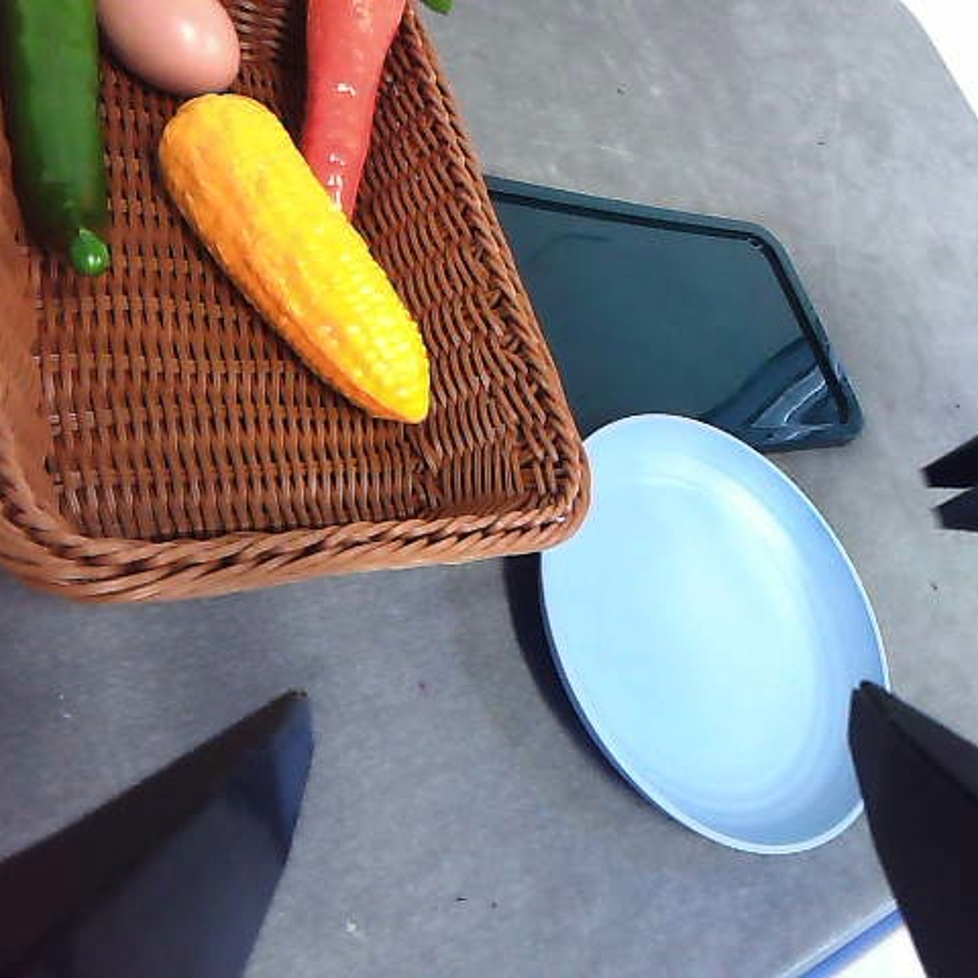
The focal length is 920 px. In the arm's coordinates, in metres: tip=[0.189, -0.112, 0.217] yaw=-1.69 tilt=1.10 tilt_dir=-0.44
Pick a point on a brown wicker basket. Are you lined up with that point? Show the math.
Brown wicker basket: pixel (145, 447)
Where the gripper would land if it went straight down: (209, 971)
Offset right in the image ~ -0.061 m
Offset up in the image ~ 0.147 m
Image right, in the arm's axes = (cos(yaw), sin(yaw)) = (cos(-1.69), sin(-1.69)) = (-0.119, -0.993)
Image up, in the arm's axes = (-sin(yaw), cos(yaw)) = (0.993, -0.119)
Move = offset right * image right + offset up * image up = -0.061 * (-0.119, -0.993) + 0.147 * (0.993, -0.119) = (0.153, 0.043) m
New position = tip + move = (0.189, -0.112) + (0.153, 0.043) = (0.342, -0.069) m
Distance to move = sqrt(0.153**2 + 0.043**2) = 0.159 m
Lined up (within 0.02 m)? 0.159 >= 0.02, so no
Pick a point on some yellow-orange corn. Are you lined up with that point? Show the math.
Yellow-orange corn: pixel (239, 182)
Where the gripper would land if it went straight down: (209, 971)
Offset right in the image ~ -0.062 m (measured parallel to the ground, though from here the point appears right of the landing spot)
Offset up in the image ~ 0.233 m
Image right, in the arm's axes = (cos(yaw), sin(yaw)) = (cos(-1.69), sin(-1.69)) = (-0.119, -0.993)
Image up, in the arm's axes = (-sin(yaw), cos(yaw)) = (0.993, -0.119)
Move = offset right * image right + offset up * image up = -0.062 * (-0.119, -0.993) + 0.233 * (0.993, -0.119) = (0.239, 0.034) m
New position = tip + move = (0.189, -0.112) + (0.239, 0.034) = (0.428, -0.078) m
Distance to move = sqrt(0.239**2 + 0.034**2) = 0.241 m
Lined up (within 0.02 m)? 0.241 >= 0.02, so no
